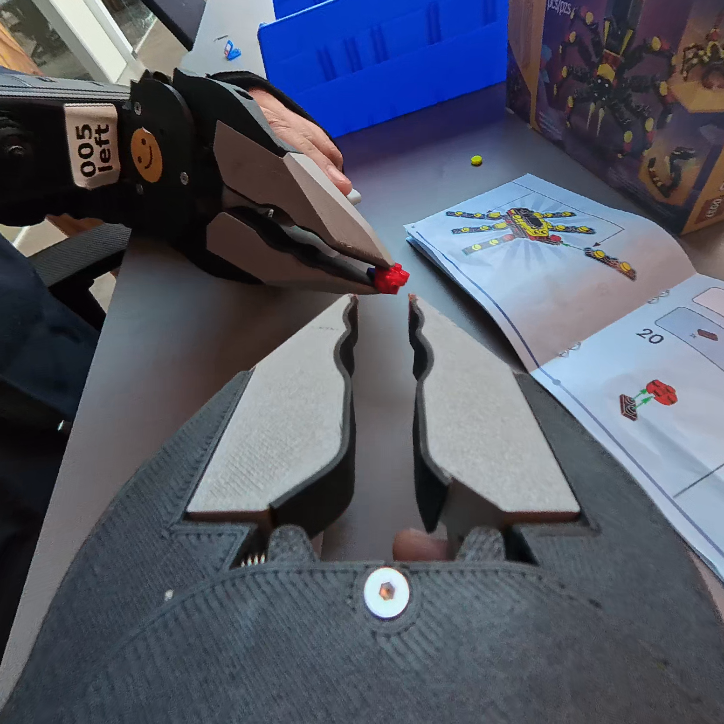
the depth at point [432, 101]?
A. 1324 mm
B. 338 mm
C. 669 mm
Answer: B
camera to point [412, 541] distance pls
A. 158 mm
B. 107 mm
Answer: A
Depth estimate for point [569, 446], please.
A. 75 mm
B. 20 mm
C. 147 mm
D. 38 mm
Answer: A
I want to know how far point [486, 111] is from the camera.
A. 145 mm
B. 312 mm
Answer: B
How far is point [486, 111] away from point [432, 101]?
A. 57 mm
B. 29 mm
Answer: A
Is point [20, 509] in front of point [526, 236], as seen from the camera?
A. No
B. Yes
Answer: A
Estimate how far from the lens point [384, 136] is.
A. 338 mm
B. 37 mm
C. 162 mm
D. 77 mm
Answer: A
